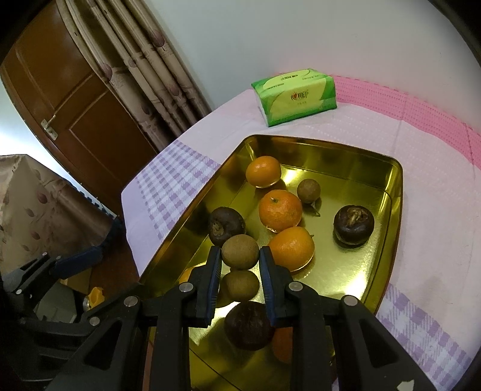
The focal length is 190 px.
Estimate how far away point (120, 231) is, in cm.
120.0
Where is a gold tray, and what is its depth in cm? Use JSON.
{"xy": [349, 174], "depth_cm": 16.8}
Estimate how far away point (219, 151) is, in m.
0.301
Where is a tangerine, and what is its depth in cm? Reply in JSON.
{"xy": [279, 208], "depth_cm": 15.8}
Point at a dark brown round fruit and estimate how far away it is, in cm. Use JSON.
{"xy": [353, 220], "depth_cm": 13.1}
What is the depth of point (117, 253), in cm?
108.0
